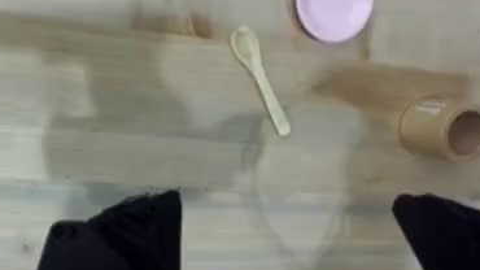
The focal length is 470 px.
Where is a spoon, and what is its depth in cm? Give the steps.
Pixel: (243, 38)
Endpoints: (236, 28), (288, 133)
Apparent size = √((288 - 236)² + (133 - 28)²) = 117 px
Real size ≈ 11.1 cm
Distance from the camera = focal length × real size / apparent size = 470 × 11.1 / 117 = 44.6 cm
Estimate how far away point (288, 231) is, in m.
0.486
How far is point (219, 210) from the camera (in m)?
0.461
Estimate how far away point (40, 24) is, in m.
0.383
